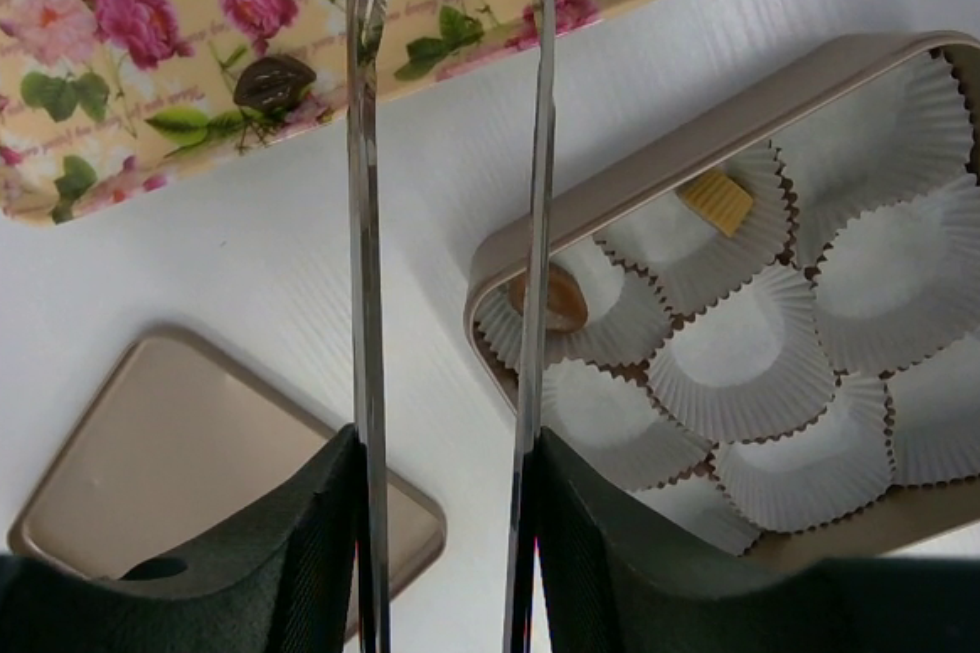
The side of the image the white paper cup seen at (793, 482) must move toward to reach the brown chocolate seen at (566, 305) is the left.
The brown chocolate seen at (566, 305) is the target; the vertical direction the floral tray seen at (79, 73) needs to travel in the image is down.
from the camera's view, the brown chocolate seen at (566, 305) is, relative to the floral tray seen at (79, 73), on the right.
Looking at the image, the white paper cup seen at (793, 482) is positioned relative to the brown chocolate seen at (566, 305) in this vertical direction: down.
